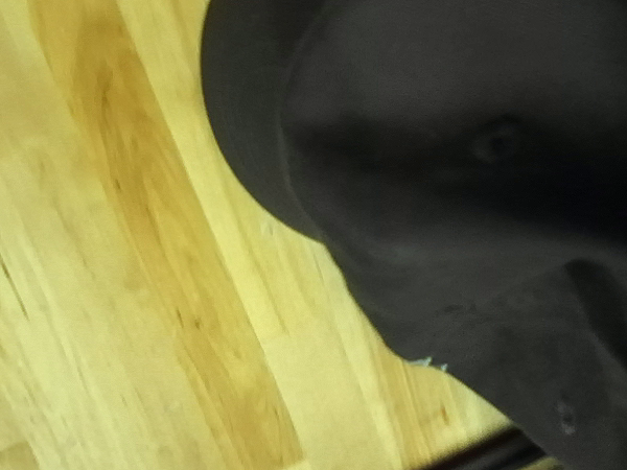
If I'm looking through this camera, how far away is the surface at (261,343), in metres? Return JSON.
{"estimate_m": 0.66}
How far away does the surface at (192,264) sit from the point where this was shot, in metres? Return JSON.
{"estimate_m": 0.65}
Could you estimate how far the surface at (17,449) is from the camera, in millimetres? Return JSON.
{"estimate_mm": 619}
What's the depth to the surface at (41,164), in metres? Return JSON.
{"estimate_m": 0.63}
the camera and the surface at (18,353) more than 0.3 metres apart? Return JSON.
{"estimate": true}
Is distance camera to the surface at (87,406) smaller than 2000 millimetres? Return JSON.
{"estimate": true}
